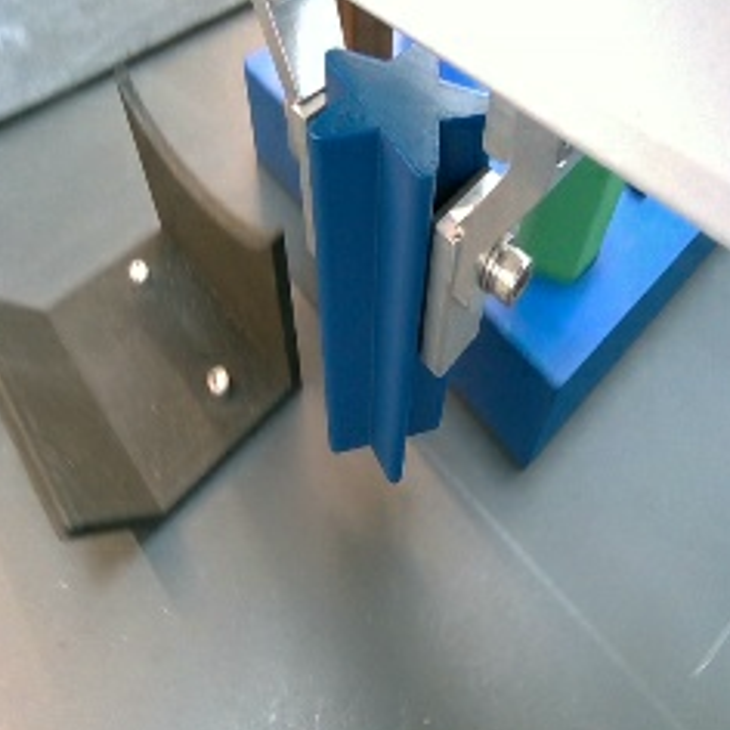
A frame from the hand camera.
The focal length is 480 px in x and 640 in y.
The surface at (307,313) is how far from the camera? (in centimeters) Format: JSON
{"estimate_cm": 26}
Report the depth value at the surface at (4,678). (in centimeters) Format: JSON
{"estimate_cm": 18}
Give the depth of the surface at (224,146) relative to the camera. (in centimeters) Format: JSON
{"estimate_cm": 33}
depth from camera for the surface at (372,419)
(in centimeters) Format: JSON
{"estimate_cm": 16}
Where along the depth axis is the surface at (722,279), counting from the camera? (in centimeters) Format: JSON
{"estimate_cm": 27}
Depth of the surface at (363,168) from the viewer? (in centimeters) Format: JSON
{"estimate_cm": 11}
how far away is the surface at (434,443) from the camera in this shot
(in centimeters) Format: JSON
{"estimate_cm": 22}
